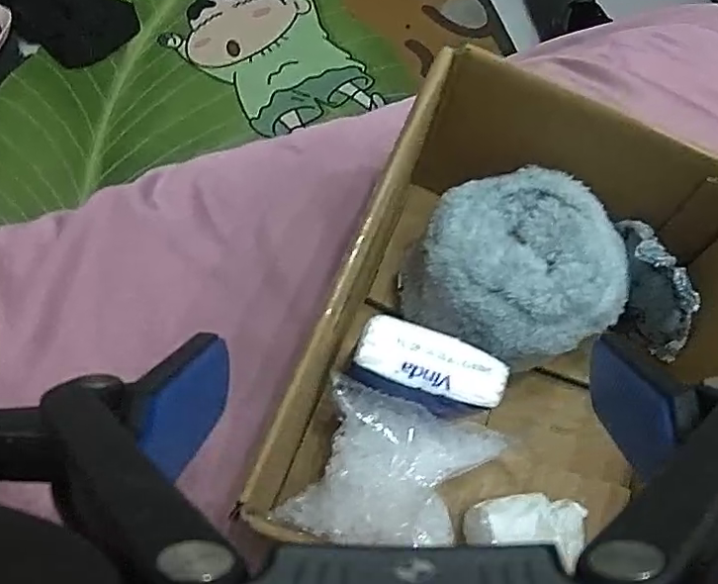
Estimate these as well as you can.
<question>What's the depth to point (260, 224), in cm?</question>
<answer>32.5 cm</answer>
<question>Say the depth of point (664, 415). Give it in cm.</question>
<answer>10.5 cm</answer>
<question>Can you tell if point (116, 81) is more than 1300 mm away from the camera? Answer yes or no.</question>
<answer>no</answer>
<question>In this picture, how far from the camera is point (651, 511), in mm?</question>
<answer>70 mm</answer>
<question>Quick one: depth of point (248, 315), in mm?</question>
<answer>306 mm</answer>
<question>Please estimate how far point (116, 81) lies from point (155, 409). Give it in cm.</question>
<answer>86.5 cm</answer>
